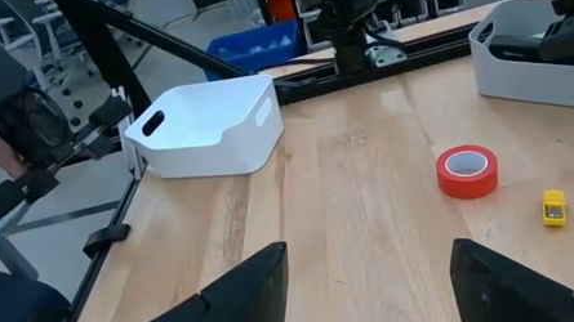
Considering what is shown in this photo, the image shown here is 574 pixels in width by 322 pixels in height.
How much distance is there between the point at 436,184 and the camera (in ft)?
1.462

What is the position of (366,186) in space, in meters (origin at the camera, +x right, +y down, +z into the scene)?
(0.094, 0.030, 0.483)

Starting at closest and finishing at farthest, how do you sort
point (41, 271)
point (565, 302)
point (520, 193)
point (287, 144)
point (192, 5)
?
point (565, 302) → point (520, 193) → point (287, 144) → point (41, 271) → point (192, 5)

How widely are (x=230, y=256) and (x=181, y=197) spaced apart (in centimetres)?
16.0

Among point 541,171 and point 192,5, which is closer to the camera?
point 541,171

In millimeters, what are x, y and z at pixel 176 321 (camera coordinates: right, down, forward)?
(-17, 25, 65)

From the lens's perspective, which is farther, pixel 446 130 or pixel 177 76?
pixel 177 76

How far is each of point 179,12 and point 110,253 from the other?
4640 mm

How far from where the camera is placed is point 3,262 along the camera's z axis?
1164mm

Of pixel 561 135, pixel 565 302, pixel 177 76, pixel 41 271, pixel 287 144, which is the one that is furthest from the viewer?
pixel 177 76

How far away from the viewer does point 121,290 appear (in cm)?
47.6

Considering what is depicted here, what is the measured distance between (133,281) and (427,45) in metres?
0.570

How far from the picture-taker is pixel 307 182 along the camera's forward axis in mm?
525

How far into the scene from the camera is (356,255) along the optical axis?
1.328ft

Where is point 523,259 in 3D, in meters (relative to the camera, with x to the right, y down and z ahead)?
(0.204, 0.085, 0.338)

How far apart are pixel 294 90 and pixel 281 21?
210.3cm

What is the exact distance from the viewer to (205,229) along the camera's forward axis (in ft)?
1.686

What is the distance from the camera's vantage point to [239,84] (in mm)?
648

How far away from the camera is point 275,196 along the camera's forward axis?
523 millimetres

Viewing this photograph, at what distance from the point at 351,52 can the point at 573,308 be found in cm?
63.9

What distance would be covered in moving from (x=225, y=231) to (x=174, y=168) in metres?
0.162

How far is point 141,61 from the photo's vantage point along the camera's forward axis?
4.125 meters

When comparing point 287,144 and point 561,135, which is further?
point 287,144
